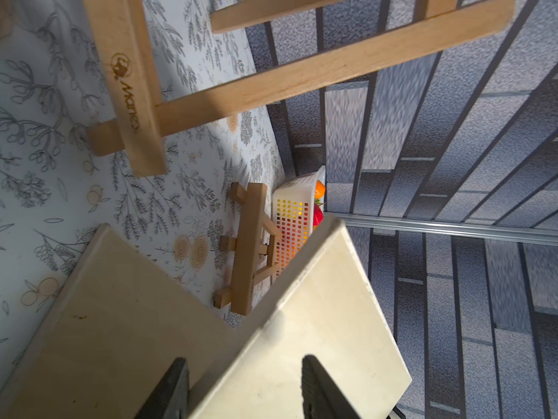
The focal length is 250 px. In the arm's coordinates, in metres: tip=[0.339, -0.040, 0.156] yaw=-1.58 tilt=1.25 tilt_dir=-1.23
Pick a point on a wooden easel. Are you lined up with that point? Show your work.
Wooden easel: at (444, 27)
Where the gripper would land, going straight down: (13, 309)
Offset right in the image ≈ 0.117 m
Offset up in the image ≈ 0.152 m
Image right, in the arm's axes = (cos(yaw), sin(yaw)) = (cos(-1.58), sin(-1.58)) = (-0.009, -1.000)
Image up, in the arm's axes = (-sin(yaw), cos(yaw)) = (1.000, -0.009)
Move = offset right · image right + offset up · image up = 0.117 · (-0.009, -1.000) + 0.152 · (1.000, -0.009) = (0.151, -0.118) m
Target = tip + move = (0.339, -0.040) + (0.151, -0.118) = (0.490, -0.158) m
Length of the move = √(0.151² + (-0.118)²) = 0.192 m
Lined up (within 0.02 m)? 0.192 ≥ 0.02, so no
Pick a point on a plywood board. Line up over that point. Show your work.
Plywood board: at (124, 321)
Where the gripper would land, going straight down: (13, 309)
Offset right in the image ≈ 0.069 m
Offset up in the image ≈ -0.040 m
Image right, in the arm's axes = (cos(yaw), sin(yaw)) = (cos(-1.58), sin(-1.58)) = (-0.009, -1.000)
Image up, in the arm's axes = (-sin(yaw), cos(yaw)) = (1.000, -0.009)
Move = offset right · image right + offset up · image up = 0.069 · (-0.009, -1.000) + (-0.040) · (1.000, -0.009) = (-0.041, -0.069) m
Target = tip + move = (0.339, -0.040) + (-0.041, -0.069) = (0.298, -0.109) m
Length of the move = √((-0.041)² + (-0.069)²) = 0.080 m
Lined up before moving (within 0.02 m)? 0.080 ≥ 0.02, so no
